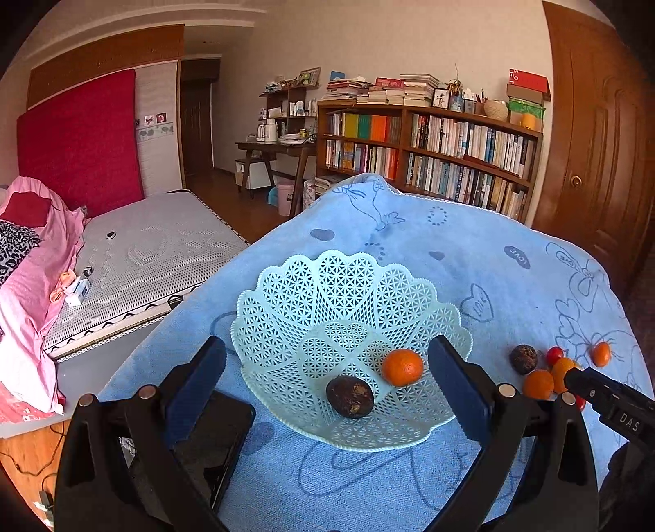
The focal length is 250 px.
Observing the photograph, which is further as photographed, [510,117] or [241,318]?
[510,117]

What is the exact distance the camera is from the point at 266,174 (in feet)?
9.679

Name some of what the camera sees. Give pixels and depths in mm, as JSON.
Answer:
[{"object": "pale green lattice basket", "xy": [287, 295], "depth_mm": 262}]

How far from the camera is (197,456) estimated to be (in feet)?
0.434

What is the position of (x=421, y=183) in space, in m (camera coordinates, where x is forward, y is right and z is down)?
(1.418, 0.593, -0.525)

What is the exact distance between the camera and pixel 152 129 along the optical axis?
2346 mm

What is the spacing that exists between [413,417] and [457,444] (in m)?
0.057

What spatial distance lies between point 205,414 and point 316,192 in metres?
2.011

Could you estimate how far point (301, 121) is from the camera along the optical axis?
224.0 cm

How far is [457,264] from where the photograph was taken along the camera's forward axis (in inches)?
15.14

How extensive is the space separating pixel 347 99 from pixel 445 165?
2.766 ft

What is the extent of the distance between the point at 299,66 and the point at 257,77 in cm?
104.2

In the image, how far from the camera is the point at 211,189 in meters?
3.309

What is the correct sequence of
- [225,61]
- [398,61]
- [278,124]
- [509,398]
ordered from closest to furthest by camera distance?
[509,398] → [398,61] → [278,124] → [225,61]

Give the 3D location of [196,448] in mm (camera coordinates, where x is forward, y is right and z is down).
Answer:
(137, -98, 137)

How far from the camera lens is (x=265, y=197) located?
2.927 m

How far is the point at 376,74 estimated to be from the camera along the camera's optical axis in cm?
144.4

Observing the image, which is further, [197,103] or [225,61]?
[197,103]
